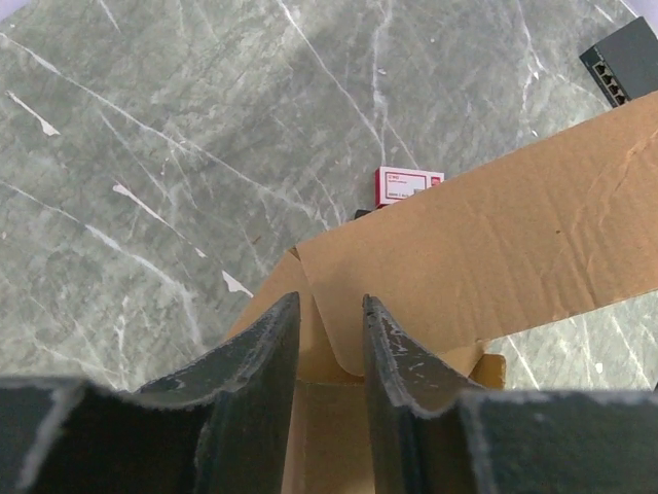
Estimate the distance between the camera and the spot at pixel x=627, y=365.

46.3cm

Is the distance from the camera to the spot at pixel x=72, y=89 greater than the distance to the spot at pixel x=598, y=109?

No

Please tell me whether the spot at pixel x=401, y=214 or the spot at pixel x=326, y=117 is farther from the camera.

The spot at pixel x=326, y=117

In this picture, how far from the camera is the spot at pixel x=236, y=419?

6.6cm

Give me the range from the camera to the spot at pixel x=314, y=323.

16.3cm

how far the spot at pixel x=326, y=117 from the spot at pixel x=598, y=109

34.4cm

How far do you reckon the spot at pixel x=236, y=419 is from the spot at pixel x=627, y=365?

53.2cm

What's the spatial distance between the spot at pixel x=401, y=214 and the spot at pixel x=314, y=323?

5.1cm

